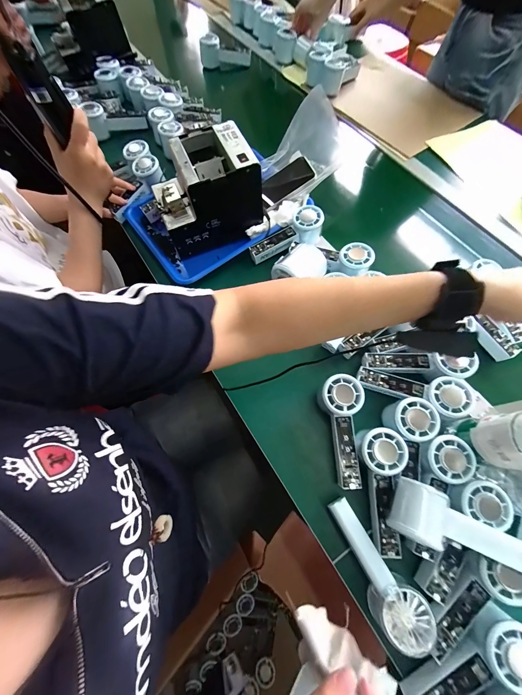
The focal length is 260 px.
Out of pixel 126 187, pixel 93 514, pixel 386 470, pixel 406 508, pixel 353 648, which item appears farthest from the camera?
pixel 126 187

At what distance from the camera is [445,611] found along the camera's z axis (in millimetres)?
304

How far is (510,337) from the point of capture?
43.3 cm

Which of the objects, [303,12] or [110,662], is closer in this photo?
[110,662]

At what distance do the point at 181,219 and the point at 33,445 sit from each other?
417 mm

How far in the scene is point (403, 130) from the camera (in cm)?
78.9

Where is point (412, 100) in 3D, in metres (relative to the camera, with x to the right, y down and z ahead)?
(0.443, -0.725, 0.774)

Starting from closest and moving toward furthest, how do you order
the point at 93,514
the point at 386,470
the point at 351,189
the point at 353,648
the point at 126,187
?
the point at 93,514, the point at 353,648, the point at 386,470, the point at 126,187, the point at 351,189

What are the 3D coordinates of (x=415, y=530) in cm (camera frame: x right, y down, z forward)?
(16.5, 19.6, 28.2)

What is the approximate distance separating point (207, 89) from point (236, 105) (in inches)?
4.34

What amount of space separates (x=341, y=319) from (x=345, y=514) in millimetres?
257

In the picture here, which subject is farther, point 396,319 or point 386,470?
point 386,470

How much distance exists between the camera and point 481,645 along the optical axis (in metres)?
0.288

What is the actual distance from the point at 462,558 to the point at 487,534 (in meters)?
0.054

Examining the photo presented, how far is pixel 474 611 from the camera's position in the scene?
0.304 metres

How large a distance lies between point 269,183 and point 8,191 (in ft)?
1.792

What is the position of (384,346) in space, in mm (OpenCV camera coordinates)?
(199, -2, 426)

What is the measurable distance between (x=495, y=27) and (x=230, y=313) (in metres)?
0.972

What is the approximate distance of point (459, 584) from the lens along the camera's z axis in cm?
31.0

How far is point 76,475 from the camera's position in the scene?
19.2cm

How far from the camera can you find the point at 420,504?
29.3cm

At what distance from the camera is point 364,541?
1.069 feet

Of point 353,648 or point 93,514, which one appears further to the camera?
point 353,648
